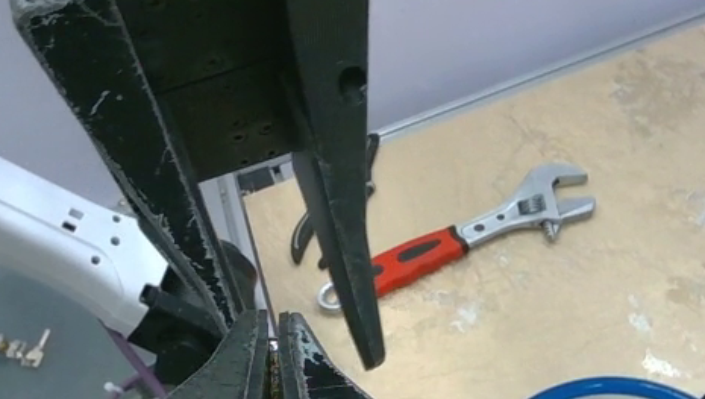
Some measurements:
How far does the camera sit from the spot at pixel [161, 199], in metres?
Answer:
0.160 m
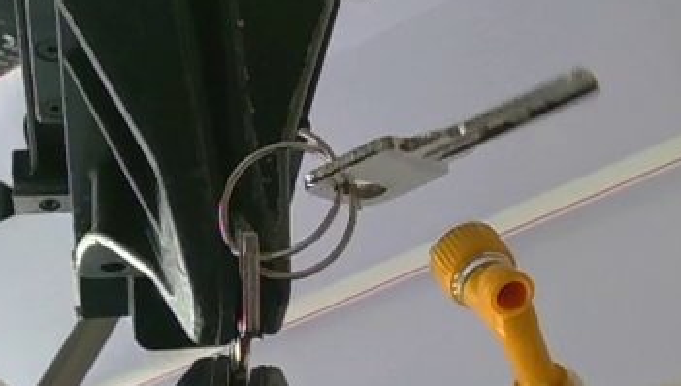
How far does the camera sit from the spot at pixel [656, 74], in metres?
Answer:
0.873 m
